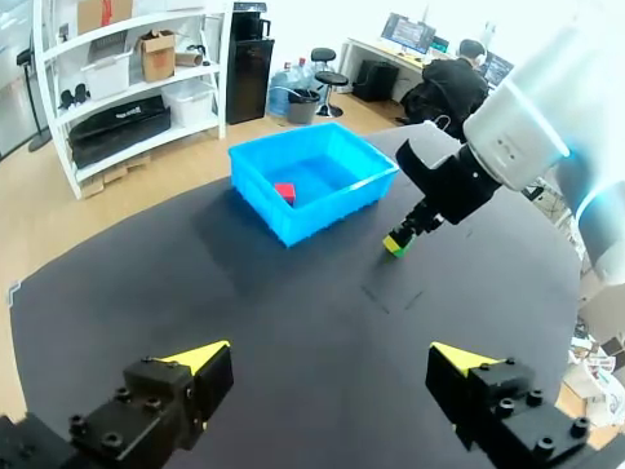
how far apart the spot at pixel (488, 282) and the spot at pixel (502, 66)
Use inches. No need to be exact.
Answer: Looks like 102in.
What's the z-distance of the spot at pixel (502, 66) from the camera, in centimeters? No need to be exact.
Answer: I'd estimate 171cm.
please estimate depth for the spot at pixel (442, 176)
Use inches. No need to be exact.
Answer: Looks like 10in.
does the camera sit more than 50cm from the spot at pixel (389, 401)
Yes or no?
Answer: No
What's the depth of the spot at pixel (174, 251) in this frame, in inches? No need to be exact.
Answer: 13in or so.
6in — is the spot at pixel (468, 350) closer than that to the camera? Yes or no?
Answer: No
